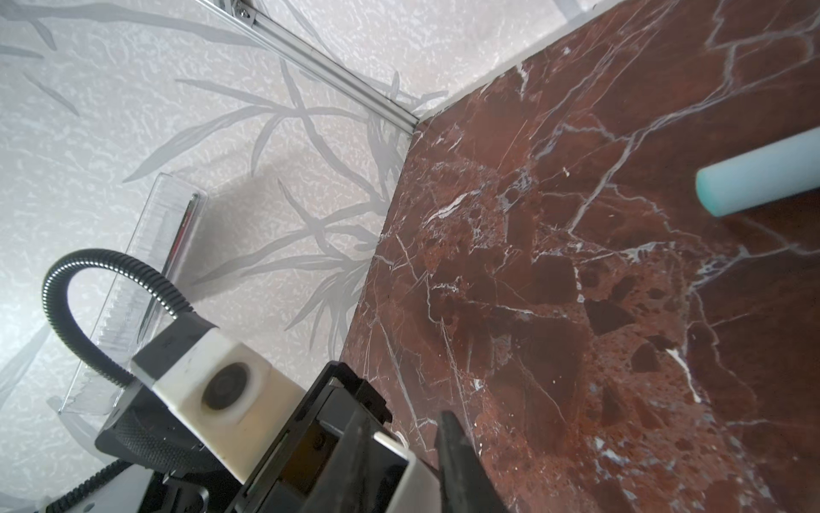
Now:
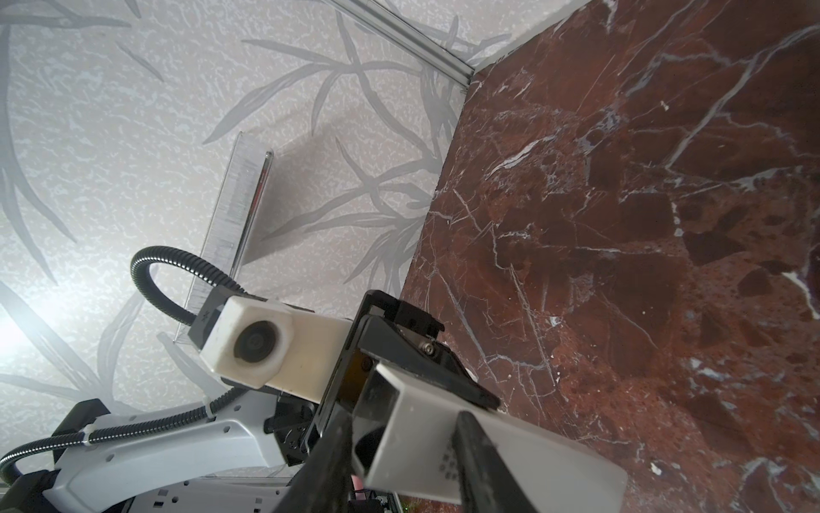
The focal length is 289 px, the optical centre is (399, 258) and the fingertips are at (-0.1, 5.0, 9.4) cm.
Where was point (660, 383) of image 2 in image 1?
[569, 463]
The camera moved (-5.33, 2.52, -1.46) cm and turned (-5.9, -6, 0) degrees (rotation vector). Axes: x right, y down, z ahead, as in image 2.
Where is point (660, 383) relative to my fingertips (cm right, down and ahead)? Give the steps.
Same point in image 1: (569, 463)
Lens distortion: small
With the camera's turn undone = (569, 463) rotated by (5.9, 6, 0) degrees = (599, 433)
Parallax in x = 599 - 660 = -61 px
Pixels from centre = 599 - 399 = 200 px
Depth = (focal length · move right - pixels from centre · move ahead) / parallax = (289 · (-5.33) - 200 · (-1.46)) / (-61) = (-1540.37 - (-292)) / (-61) = -1248.37 / (-61) = 20.5 cm
Right of the camera ≈ 18.6 cm
Down from the camera ≈ 8.3 cm
From the fingertips = (right, down, depth) - fingertips = (18.6, 8.3, 20.5) - (-0.1, 5.0, 9.4) = (18.7, 3.3, 11.1) cm
Is that point where the fingertips would close? no
